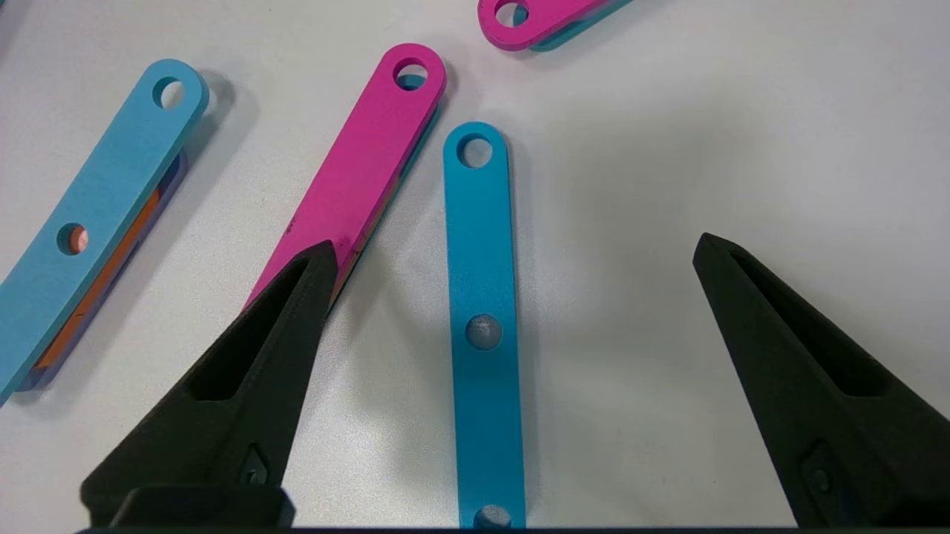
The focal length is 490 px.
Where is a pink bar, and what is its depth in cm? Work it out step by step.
Position in the image: (351, 190)
Opposite edges: (320, 168), (385, 204)
Apparent size = sqrt((385 - 320)**2 + (204 - 168)**2) = 74 px
Actual size ~ 2.0 cm
Distance from the camera = focal length * actual size / apparent size = 490 * 2.0 / 74 = 13.2 cm
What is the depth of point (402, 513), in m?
0.134
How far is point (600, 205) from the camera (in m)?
0.138
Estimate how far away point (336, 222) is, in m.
0.130
